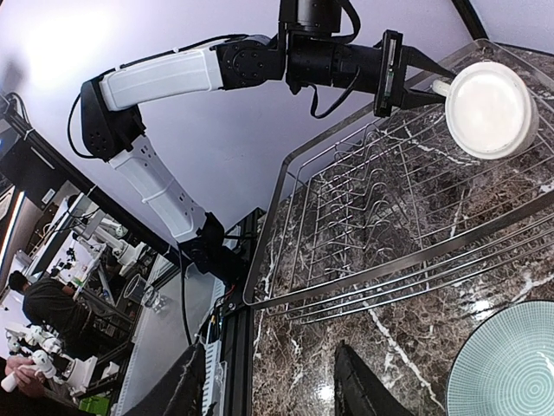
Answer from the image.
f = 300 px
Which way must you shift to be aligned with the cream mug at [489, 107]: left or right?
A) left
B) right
B
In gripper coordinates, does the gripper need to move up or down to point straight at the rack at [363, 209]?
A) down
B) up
A
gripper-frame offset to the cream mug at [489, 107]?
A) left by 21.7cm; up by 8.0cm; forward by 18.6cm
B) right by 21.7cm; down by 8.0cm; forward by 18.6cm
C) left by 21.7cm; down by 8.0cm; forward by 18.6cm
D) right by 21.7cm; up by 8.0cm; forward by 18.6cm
D
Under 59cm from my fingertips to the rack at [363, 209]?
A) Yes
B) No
A
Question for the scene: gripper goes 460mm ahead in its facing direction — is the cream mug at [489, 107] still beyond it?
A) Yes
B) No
B
